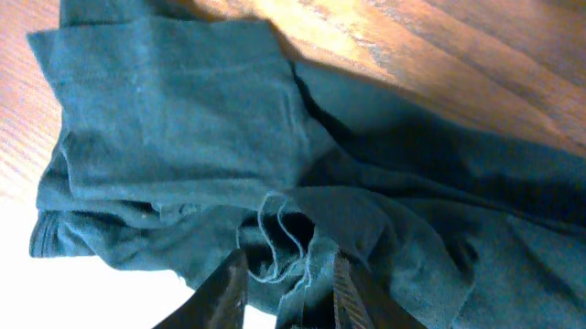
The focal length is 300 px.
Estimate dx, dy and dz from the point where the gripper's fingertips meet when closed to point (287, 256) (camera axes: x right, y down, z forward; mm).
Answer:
(-1, 4, 30)

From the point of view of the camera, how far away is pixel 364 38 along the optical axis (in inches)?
5.62

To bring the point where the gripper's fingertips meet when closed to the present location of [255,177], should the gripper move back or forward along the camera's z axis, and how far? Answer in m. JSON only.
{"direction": "forward", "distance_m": 0.043}

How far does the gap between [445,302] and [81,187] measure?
0.587 feet

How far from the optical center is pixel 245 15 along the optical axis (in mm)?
155

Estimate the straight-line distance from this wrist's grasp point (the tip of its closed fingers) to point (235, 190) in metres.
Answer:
0.06

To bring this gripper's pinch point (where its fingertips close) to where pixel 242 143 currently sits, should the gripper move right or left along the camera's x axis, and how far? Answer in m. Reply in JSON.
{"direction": "left", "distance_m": 0.022}

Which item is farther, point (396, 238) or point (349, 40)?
point (349, 40)

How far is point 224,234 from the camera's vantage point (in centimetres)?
15.4

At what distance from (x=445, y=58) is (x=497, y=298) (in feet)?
0.34

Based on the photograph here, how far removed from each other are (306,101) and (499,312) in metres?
0.12

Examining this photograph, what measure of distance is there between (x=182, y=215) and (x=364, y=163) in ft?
0.33

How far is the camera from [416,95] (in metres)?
0.14

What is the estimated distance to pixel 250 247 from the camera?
144 mm

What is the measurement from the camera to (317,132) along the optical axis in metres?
0.14

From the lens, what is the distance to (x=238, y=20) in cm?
15.6

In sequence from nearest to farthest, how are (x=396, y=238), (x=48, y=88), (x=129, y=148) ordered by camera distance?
(x=396, y=238) < (x=129, y=148) < (x=48, y=88)

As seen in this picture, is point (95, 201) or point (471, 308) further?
point (95, 201)

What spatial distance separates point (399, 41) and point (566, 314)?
13.2cm

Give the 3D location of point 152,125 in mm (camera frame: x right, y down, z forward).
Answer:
(-69, -19, 149)

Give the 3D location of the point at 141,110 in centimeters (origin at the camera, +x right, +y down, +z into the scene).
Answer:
(-7.6, -2.7, 15.0)

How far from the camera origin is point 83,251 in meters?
0.18

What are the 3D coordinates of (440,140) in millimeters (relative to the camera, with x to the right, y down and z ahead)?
(70, -11, 137)

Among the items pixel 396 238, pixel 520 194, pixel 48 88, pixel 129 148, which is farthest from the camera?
pixel 48 88

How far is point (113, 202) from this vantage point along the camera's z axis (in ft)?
0.54

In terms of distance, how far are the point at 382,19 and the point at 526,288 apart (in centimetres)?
13.0
